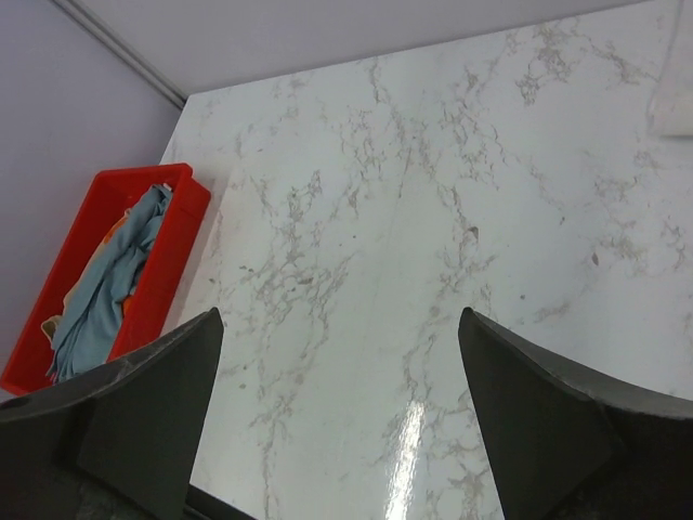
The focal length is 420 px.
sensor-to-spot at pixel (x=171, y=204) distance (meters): 0.69
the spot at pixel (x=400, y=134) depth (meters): 0.62
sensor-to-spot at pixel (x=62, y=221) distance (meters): 0.82
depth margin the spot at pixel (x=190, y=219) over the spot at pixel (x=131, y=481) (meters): 0.64
